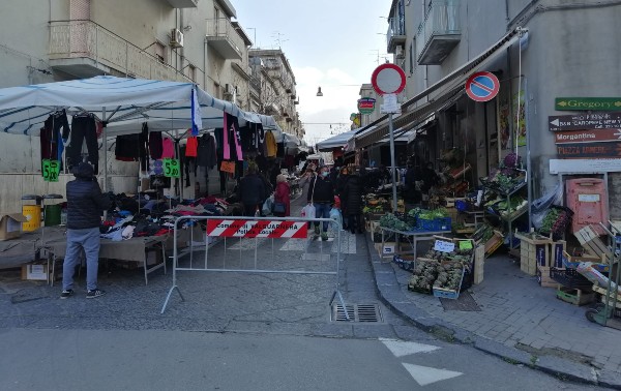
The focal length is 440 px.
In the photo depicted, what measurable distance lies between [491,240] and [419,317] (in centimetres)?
355

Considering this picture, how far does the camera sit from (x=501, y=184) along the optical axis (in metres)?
7.97

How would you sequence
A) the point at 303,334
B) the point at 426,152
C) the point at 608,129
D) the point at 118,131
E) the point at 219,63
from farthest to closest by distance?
the point at 219,63, the point at 426,152, the point at 118,131, the point at 608,129, the point at 303,334

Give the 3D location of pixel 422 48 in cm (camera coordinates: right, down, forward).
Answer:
(407, -534, 1595)

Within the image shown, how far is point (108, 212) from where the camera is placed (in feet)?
29.3

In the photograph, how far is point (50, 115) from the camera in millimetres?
8172

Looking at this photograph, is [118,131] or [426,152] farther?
[426,152]

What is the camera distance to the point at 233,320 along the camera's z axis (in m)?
5.27

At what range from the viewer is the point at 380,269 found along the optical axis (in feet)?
24.7

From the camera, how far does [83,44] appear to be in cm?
1298

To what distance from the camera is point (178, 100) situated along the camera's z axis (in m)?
6.43

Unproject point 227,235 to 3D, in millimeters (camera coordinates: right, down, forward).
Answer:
(-1082, 517, 5719)

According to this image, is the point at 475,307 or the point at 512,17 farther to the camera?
the point at 512,17

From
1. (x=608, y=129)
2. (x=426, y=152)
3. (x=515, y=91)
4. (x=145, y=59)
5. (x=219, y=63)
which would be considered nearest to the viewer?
(x=608, y=129)

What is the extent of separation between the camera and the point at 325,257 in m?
8.78

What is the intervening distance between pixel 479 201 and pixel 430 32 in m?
7.51

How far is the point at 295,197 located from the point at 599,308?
20.8 metres

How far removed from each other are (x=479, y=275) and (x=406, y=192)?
713 cm

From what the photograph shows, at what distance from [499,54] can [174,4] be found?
16.3 metres

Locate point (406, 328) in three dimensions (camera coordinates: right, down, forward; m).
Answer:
(1.09, 1.52, 5.04)

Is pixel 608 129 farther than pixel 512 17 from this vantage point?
No

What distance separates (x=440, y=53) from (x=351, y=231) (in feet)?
23.4

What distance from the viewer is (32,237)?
788 centimetres
